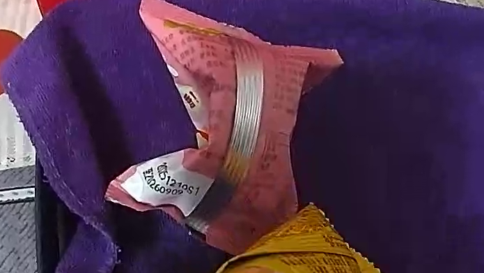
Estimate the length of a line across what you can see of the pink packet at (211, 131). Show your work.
Actual size: about 6.6 cm
Opposite edges: (184, 222), (242, 29)
Size in pixels = sqrt((242 - 184)^2 + (222 - 29)^2) = 202 px
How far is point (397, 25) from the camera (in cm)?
21.7
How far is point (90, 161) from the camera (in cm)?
14.4
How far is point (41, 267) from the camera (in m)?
0.120
